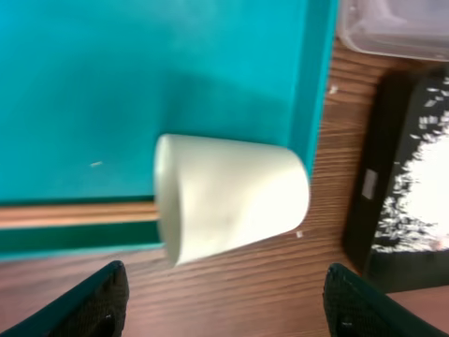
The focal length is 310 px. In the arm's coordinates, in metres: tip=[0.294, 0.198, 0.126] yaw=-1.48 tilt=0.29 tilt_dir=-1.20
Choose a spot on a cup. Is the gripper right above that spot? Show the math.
Cup: pixel (232, 188)
Going straight down, the gripper lands at: (188, 190)
Gap right in the picture ≈ 0.024 m
Gap up in the picture ≈ -0.002 m
Picture right, in the arm's axes = (cos(yaw), sin(yaw)) = (cos(-1.48), sin(-1.48)) = (0.091, -0.996)
Picture up, in the arm's axes = (-sin(yaw), cos(yaw)) = (0.996, 0.091)
Move = gap right · picture right + gap up · picture up = 0.024 · (0.091, -0.996) + (-0.002) · (0.996, 0.091) = (0.000, -0.024) m
Goal = tip + move = (0.294, 0.198) + (0.000, -0.024) = (0.294, 0.174) m
Distance to move = √(0.000² + (-0.024)²) = 0.024 m
Lined up (within 0.02 m)? 0.024 ≥ 0.02, so no
